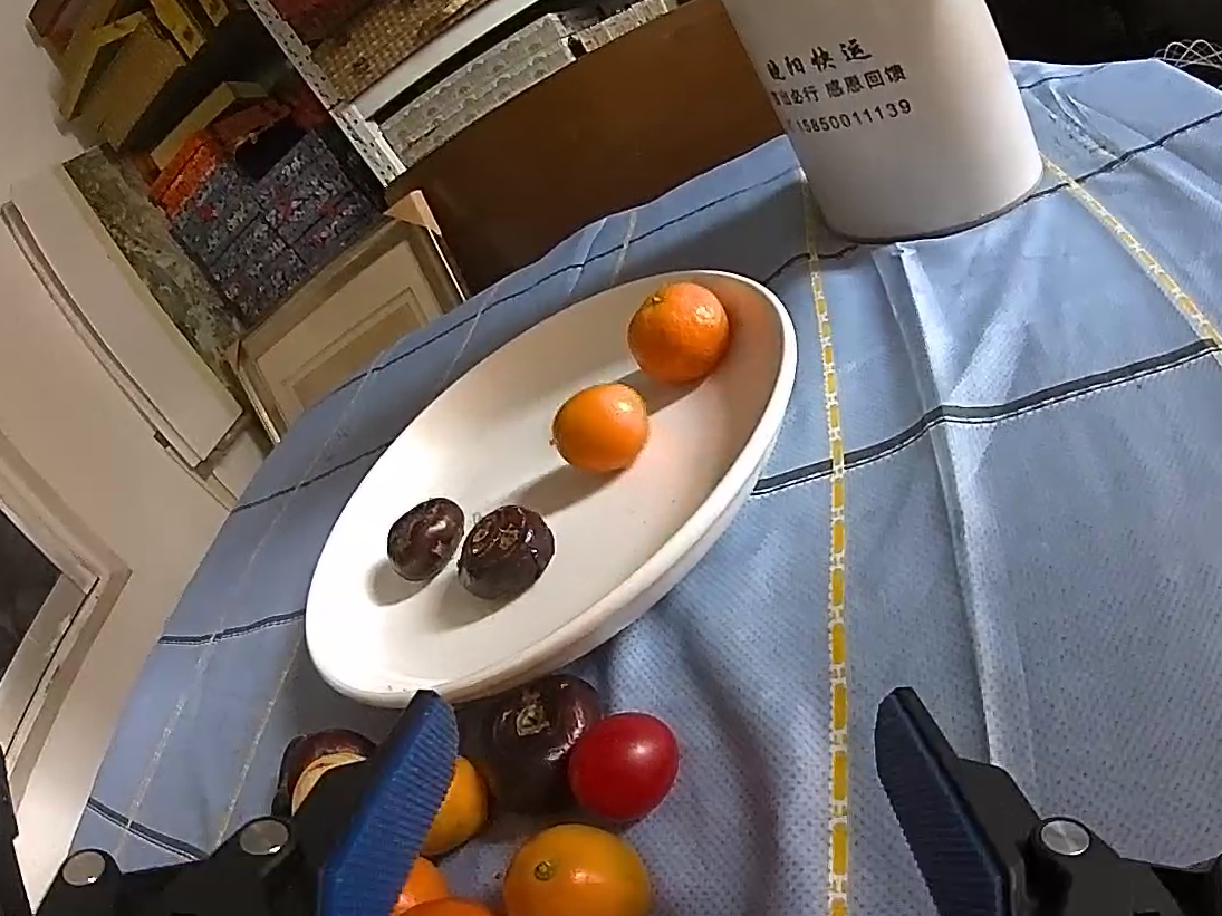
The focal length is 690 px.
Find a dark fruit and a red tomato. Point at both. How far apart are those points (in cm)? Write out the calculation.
Dark fruit: at (425, 538), depth ~ 29.8 cm
Red tomato: at (623, 764), depth ~ 17.4 cm
Offset in the image plane ~ 11.3 cm
Depth offset = 29.8 - 17.4 = 12.4 cm
Straight-line distance = sqrt(offset in the image plane**2 + depth offset**2) = sqrt(11.3**2 + 12.4**2) = 16.8 cm
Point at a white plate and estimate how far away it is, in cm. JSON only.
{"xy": [629, 532], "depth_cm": 26.4}
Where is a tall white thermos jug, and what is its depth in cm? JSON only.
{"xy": [859, 13], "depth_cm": 24.5}
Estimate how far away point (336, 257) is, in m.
1.227
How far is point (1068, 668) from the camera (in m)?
0.149
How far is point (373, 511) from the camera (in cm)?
35.8
